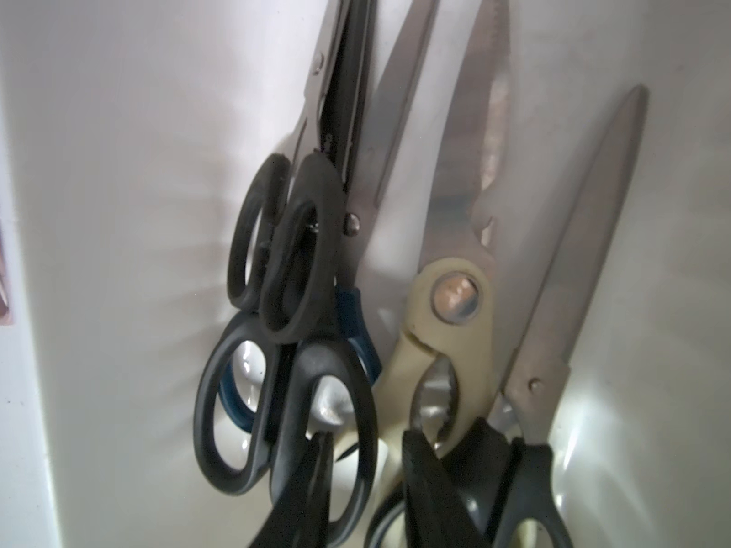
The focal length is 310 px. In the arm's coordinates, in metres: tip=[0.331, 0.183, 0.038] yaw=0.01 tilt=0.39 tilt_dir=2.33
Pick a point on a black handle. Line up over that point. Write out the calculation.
Black handle: pixel (290, 408)
Going straight down, the gripper lands at: (364, 445)
Gap right in the picture ~ -0.027 m
Gap up in the picture ~ 0.005 m
Picture right, in the arm's axes = (cos(yaw), sin(yaw)) = (cos(0.01), sin(0.01)) = (1.000, 0.010)
Picture up, in the arm's axes = (-sin(yaw), cos(yaw)) = (-0.010, 1.000)
Move = gap right * picture right + gap up * picture up = -0.027 * (1.000, 0.010) + 0.005 * (-0.010, 1.000) = (-0.027, 0.005) m
New position = tip + move = (0.331, 0.183) + (-0.027, 0.005) = (0.304, 0.188) m
Distance to move = sqrt((-0.027)**2 + 0.005**2) = 0.027 m
Lined up before the move (within 0.02 m)? 0.027 >= 0.02, so no
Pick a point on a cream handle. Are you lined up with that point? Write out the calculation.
Cream handle: pixel (471, 352)
Going straight down, the gripper lands at: (364, 445)
Gap right in the picture ~ 0.030 m
Gap up in the picture ~ 0.027 m
Picture right, in the arm's axes = (cos(yaw), sin(yaw)) = (cos(0.01), sin(0.01)) = (1.000, 0.010)
Picture up, in the arm's axes = (-sin(yaw), cos(yaw)) = (-0.010, 1.000)
Move = gap right * picture right + gap up * picture up = 0.030 * (1.000, 0.010) + 0.027 * (-0.010, 1.000) = (0.030, 0.027) m
New position = tip + move = (0.331, 0.183) + (0.030, 0.027) = (0.361, 0.210) m
Distance to move = sqrt(0.030**2 + 0.027**2) = 0.040 m
Lined up (within 0.02 m)? 0.040 >= 0.02, so no
